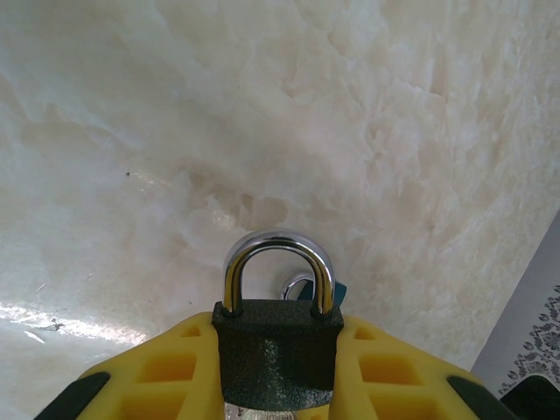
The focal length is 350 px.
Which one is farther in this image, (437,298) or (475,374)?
(475,374)

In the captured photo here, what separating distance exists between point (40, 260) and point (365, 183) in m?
0.219

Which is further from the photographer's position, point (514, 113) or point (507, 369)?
point (507, 369)

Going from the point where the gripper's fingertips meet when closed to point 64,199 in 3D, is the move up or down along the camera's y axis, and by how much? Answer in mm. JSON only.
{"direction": "up", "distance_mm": 40}

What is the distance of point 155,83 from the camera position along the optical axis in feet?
0.529

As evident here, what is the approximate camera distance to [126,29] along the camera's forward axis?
148mm

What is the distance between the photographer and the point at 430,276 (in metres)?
0.392

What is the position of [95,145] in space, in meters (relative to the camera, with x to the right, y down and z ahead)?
(-0.081, -0.030, 0.155)

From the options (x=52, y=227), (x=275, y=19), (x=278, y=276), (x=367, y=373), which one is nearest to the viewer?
(x=367, y=373)

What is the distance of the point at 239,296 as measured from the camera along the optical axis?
8.2 centimetres

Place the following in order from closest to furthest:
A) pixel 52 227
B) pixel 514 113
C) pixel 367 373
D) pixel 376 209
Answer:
pixel 367 373 → pixel 52 227 → pixel 376 209 → pixel 514 113

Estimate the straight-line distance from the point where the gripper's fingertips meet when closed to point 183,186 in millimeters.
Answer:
115

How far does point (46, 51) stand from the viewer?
13.4cm

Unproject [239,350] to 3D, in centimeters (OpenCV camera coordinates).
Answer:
(-0.8, 3.1, 7.8)

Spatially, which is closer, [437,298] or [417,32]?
[417,32]

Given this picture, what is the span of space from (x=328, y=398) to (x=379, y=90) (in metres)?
0.223

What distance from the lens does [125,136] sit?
16.1 cm

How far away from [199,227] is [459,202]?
1.012 ft

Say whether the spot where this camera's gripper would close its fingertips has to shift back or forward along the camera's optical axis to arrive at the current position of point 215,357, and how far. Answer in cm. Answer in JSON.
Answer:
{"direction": "back", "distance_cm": 2.3}

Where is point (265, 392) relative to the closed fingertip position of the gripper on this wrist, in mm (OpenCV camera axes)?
(-3, 7, -15)

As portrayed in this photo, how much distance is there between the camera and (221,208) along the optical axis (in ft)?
0.667

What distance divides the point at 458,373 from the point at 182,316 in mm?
175

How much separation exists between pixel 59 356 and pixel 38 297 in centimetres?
3.7

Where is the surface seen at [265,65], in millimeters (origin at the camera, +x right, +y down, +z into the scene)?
(-5, -82, 191)

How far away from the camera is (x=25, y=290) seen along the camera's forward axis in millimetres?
156

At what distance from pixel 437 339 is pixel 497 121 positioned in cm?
29.0

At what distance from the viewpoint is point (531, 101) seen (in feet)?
1.343
